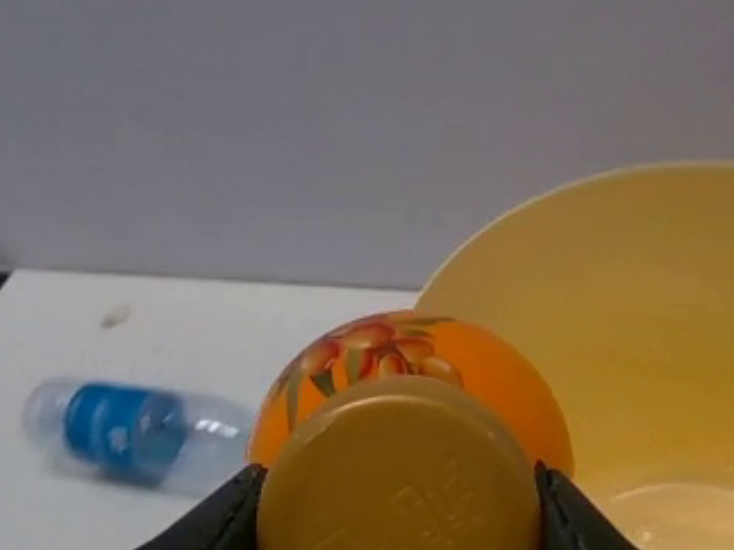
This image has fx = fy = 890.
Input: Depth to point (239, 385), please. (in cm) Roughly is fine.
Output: 73
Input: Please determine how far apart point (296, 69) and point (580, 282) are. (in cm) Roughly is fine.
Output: 28
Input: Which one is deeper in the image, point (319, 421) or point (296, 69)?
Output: point (296, 69)
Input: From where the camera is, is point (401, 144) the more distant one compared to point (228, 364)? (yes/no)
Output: No
